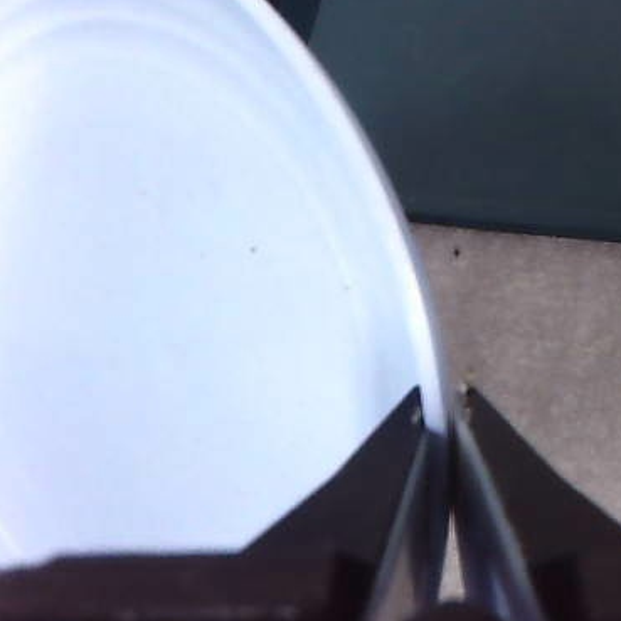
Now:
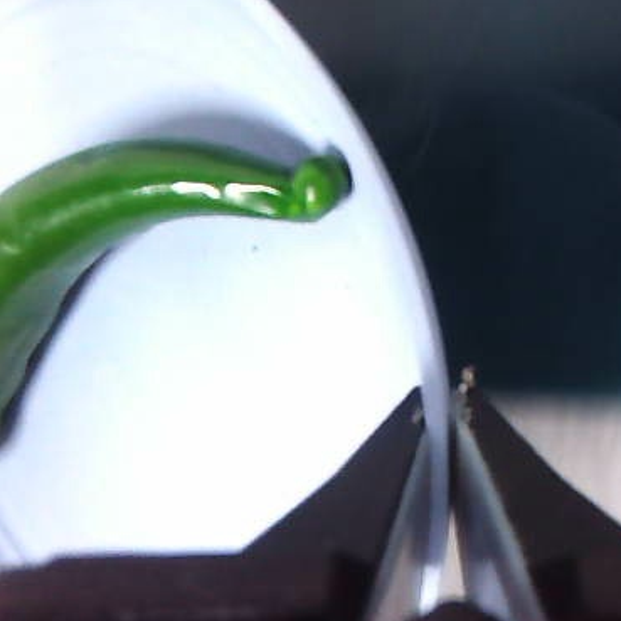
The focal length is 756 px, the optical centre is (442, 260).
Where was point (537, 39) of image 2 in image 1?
[591, 42]
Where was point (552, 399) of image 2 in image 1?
[548, 241]
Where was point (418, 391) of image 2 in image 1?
on the gripper
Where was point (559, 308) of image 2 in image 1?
[567, 185]
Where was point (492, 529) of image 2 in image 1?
on the gripper
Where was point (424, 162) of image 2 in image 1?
[502, 95]
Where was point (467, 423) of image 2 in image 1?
on the gripper
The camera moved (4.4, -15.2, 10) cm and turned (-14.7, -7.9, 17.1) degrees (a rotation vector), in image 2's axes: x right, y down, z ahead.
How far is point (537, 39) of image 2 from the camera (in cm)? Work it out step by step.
Match in image 1: (591, 42)
Lens distortion: small
Corrected for the turn = (591, 42) rotated by (14.7, 7.9, -17.1) degrees = (613, -259)
Parallax in y = -259 − 39 = -298 px
Pixels from centre = -259 − 260 = -519 px
Depth = (focal length × move down − pixels from centre × move ahead) ÷ parallax = (756 × (-15.2) − (-519) × 10) ÷ (-298) = (-11491.2 − (-5190)) ÷ (-298) = -6301.2 ÷ (-298) = 21.1 cm
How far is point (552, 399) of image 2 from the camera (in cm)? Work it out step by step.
Match in image 1: (548, 241)
Lens distortion: small
Corrected for the turn = (548, 241) rotated by (14.7, 7.9, -17.1) degrees = (622, -9)
Parallax in y = -9 − 399 = -408 px
Pixels from centre = -9 − 260 = -269 px
Depth = (focal length × move down − pixels from centre × move ahead) ÷ parallax = (756 × (-15.2) − (-269) × 10) ÷ (-408) = (-11491.2 − (-2690)) ÷ (-408) = -8801.2 ÷ (-408) = 21.6 cm
